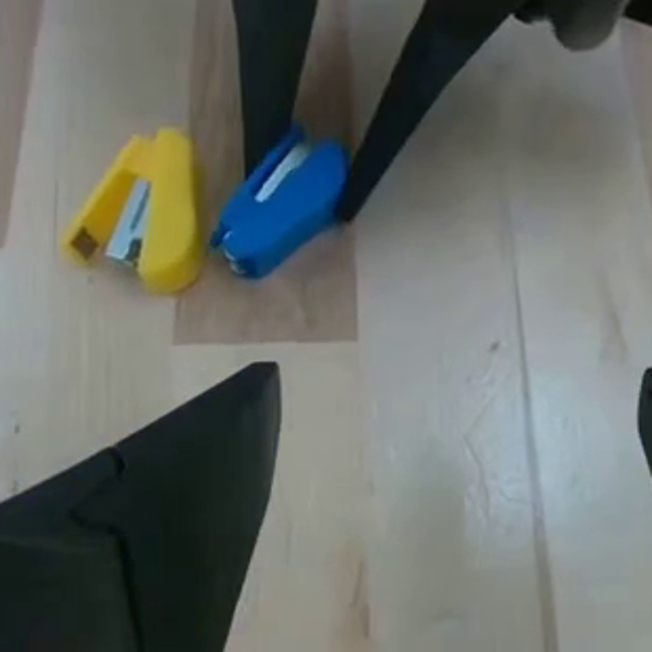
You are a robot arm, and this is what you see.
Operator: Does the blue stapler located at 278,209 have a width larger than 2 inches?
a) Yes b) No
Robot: b
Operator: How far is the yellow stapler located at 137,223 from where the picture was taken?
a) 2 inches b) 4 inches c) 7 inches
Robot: c
